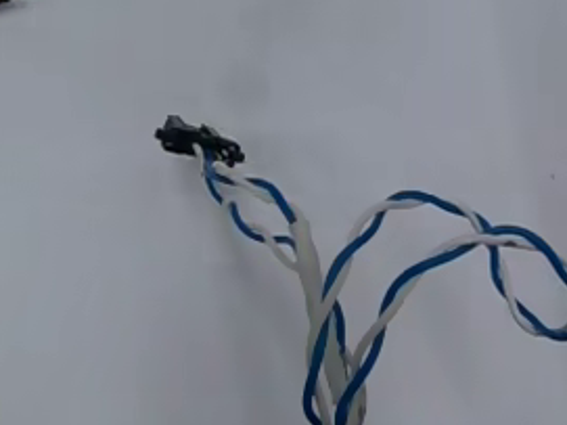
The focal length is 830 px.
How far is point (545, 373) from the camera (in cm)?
16.5
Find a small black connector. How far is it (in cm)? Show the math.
Position in the image: (176, 135)
Edges: (159, 129), (242, 155)
Size in pixels = sqrt((242 - 159)^2 + (155 - 129)^2) = 87 px
True size: about 1.7 cm
Depth = focal length * true size / size in pixels = 830 * 1.7 / 87 = 16.2 cm
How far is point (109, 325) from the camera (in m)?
0.167
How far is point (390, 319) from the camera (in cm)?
16.4
